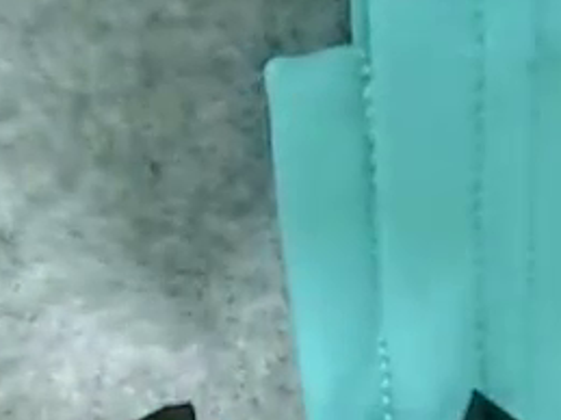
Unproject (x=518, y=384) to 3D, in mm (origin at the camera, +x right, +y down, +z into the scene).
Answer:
(31, 23, 127)

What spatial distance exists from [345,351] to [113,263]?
34mm

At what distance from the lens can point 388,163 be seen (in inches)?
4.92

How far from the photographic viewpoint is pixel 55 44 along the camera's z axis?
4.90 inches

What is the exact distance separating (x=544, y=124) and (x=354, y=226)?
0.03 m

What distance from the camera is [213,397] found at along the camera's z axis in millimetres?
139

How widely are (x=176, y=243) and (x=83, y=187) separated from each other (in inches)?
0.57

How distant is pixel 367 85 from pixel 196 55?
22 millimetres

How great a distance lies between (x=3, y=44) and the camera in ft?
0.41

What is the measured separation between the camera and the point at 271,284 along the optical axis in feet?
0.44

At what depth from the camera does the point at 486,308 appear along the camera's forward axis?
0.13 metres

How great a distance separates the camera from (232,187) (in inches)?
5.12

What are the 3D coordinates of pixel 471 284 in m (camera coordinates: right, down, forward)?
(0.025, 0.010, 0.128)

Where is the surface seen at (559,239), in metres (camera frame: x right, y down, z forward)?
(0.035, 0.004, 0.124)

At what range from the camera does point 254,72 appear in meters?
0.13

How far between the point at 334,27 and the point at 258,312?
4.0 cm

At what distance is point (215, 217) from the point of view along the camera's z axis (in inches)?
5.17
